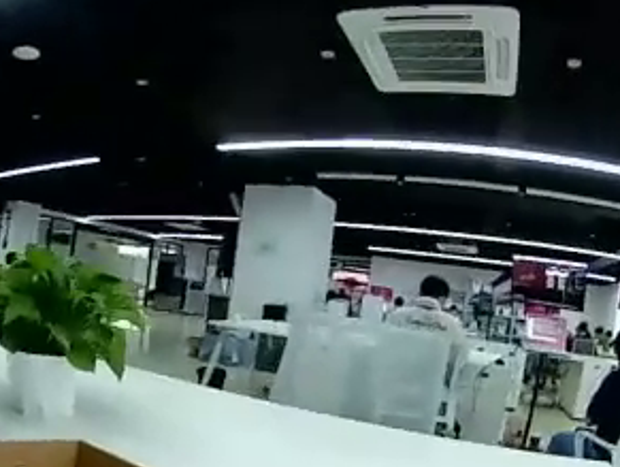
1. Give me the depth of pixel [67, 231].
474 centimetres
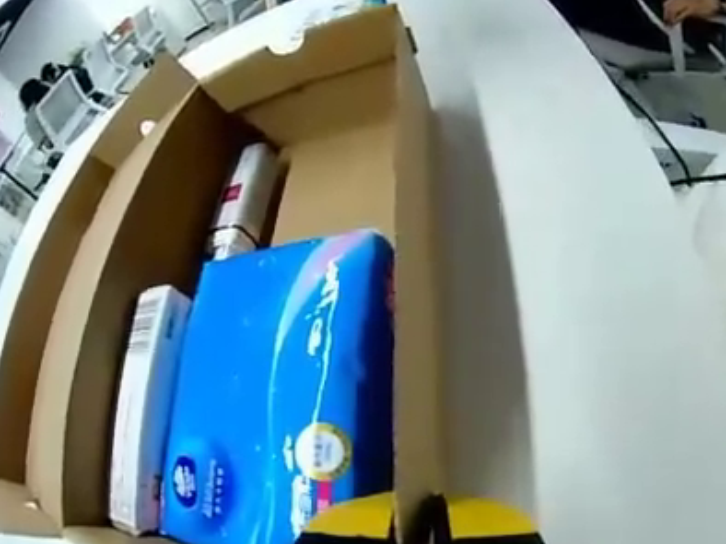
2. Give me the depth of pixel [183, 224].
23 centimetres
